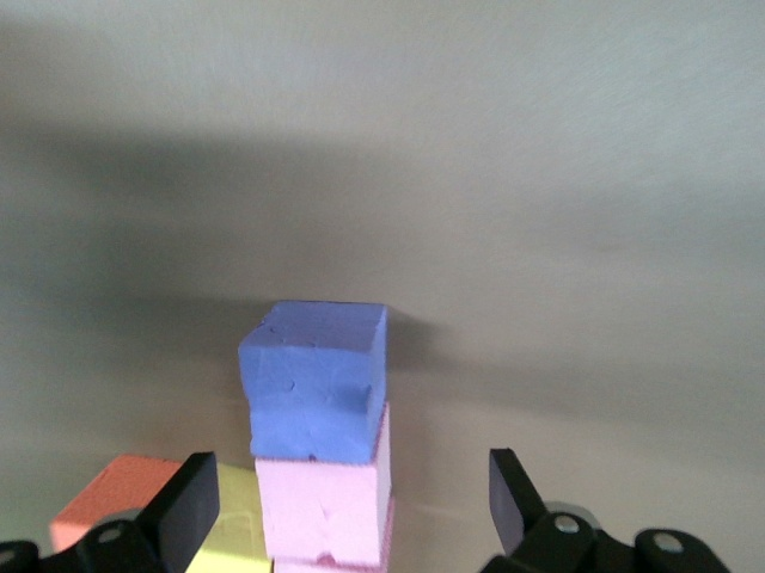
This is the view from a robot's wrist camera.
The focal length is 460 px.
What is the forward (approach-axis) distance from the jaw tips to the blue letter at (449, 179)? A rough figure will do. I can't see the blue letter here.
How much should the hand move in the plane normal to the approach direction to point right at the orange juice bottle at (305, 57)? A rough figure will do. This image doesn't seem to have an orange juice bottle in it.
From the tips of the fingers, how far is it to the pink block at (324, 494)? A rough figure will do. The pink block at (324, 494) lies roughly 77 mm from the fingertips.
